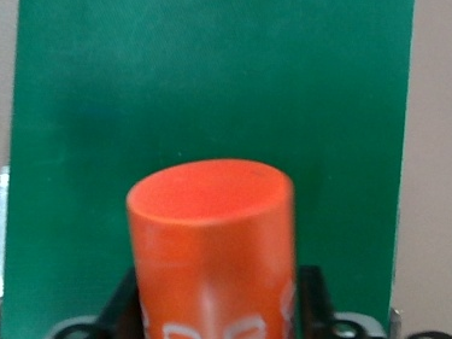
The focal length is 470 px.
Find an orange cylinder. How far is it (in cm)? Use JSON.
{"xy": [212, 285], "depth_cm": 11.6}
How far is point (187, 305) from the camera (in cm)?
11.8
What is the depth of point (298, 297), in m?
0.151
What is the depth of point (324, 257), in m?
0.184
